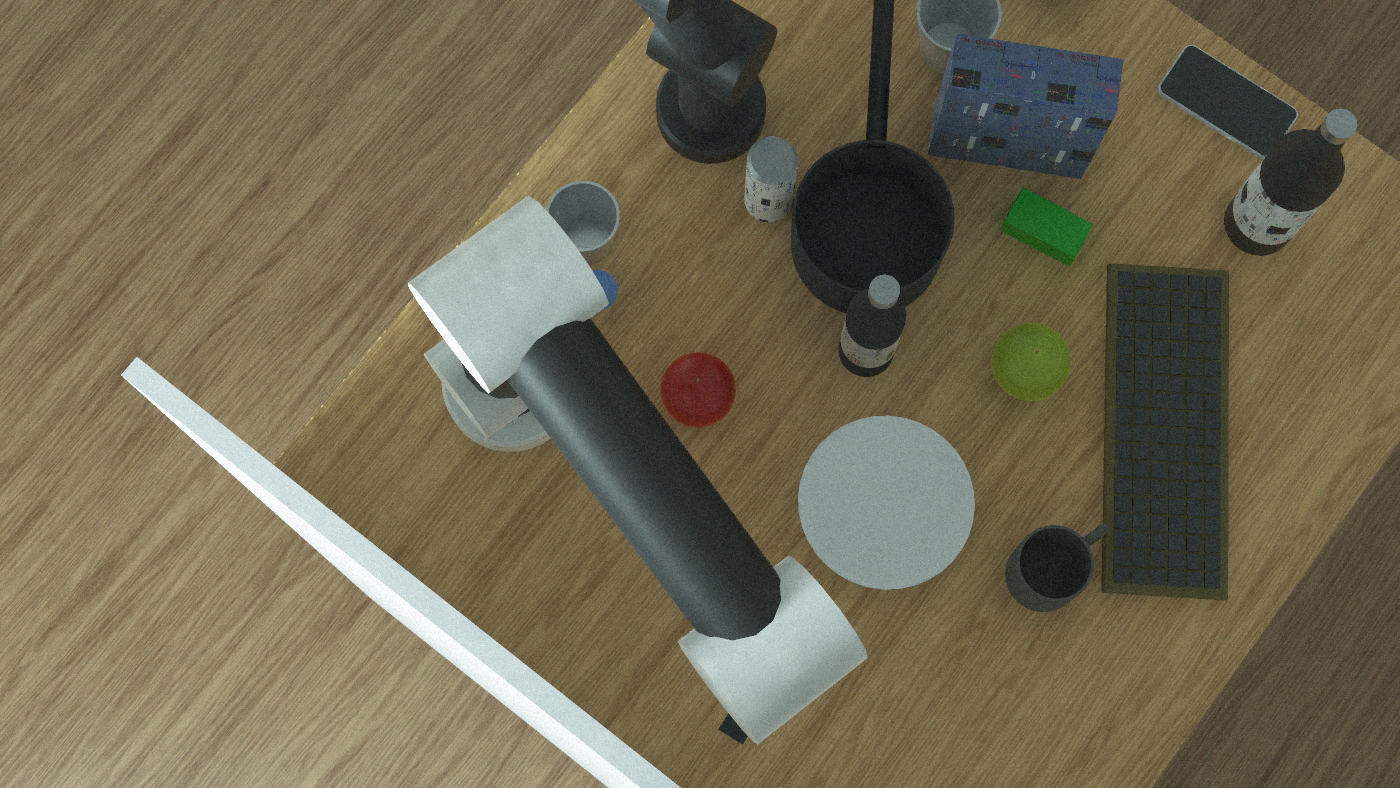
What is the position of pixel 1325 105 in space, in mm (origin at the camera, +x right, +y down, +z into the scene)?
(971, -448, 3216)

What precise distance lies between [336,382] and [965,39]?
1.34 meters

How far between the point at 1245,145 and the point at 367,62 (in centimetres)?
149.0

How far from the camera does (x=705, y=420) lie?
2.16 m

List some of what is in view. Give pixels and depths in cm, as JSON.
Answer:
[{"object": "bottle", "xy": [1289, 185], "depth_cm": 207.0}, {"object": "keyboard", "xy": [1166, 432], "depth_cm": 219.4}]

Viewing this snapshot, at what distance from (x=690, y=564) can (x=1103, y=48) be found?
94.1 cm

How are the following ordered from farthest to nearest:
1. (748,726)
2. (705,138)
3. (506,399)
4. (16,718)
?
1. (16,718)
2. (705,138)
3. (506,399)
4. (748,726)

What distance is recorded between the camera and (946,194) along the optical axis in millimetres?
2178

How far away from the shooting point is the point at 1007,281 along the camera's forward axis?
2.25m

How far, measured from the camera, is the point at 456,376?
2059mm

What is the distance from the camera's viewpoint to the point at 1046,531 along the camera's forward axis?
83.57 inches

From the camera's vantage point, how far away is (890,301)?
6.578ft

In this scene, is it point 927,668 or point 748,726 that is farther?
point 927,668

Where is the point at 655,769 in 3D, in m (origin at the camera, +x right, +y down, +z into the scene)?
(-0.036, 0.301, 1.658)

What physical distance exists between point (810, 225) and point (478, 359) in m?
0.74

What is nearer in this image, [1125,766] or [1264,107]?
[1125,766]

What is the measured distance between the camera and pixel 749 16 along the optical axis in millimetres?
2075

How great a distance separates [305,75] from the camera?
3227 mm
